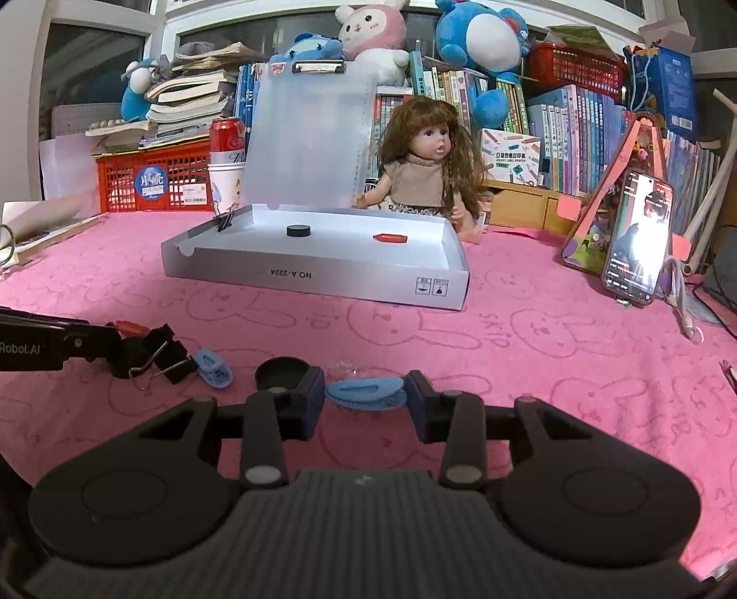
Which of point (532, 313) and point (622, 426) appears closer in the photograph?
point (622, 426)

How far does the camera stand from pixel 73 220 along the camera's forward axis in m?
0.500

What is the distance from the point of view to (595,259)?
1.318ft

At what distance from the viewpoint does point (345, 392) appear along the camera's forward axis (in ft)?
0.506

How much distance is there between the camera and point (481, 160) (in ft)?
1.718

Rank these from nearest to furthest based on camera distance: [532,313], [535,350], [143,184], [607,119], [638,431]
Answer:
[638,431] < [535,350] < [532,313] < [607,119] < [143,184]

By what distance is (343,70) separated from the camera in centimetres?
52.1

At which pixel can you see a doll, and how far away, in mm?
(426,171), 511 mm

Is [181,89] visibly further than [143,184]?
No

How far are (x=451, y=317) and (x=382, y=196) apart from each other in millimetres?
328

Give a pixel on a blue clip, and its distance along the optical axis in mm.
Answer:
(366, 393), 151 mm

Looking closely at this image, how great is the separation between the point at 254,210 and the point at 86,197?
510 millimetres

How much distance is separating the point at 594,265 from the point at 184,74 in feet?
2.928

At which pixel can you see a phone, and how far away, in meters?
(638,235), 0.316 meters

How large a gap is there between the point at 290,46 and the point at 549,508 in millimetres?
833

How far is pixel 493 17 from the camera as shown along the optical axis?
0.488 m

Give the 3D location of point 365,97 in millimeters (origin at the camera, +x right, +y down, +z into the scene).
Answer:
(1, -341, 531)

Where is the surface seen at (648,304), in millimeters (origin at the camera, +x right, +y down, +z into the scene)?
(337, 13, 306)

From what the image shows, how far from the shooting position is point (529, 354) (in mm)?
232

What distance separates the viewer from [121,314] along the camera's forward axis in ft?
0.785
